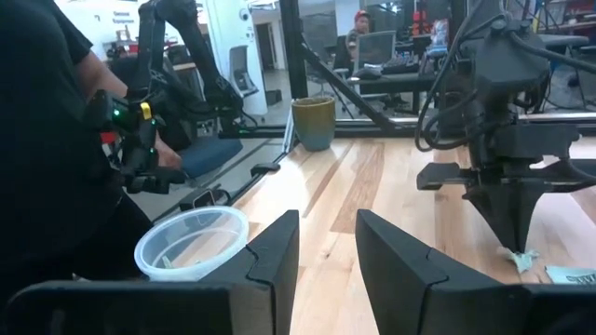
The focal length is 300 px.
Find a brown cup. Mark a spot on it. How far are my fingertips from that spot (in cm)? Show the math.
Where the fingertips would meet: pixel (328, 220), depth ≈ 10.9 cm
Brown cup: pixel (313, 110), depth ≈ 66.5 cm
Ahead = object depth − fingertip depth = 66.5 − 10.9 = 55.6 cm
Right of the fingertips ≈ 2.2 cm
Down from the fingertips ≈ -14.7 cm
Distance = √(ahead² + right² + down²) = √(55.6² + 2.2² + (-14.7)²) = 57.6 cm
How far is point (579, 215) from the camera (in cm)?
37.9
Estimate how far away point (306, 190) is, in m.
0.54
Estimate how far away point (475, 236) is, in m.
0.37
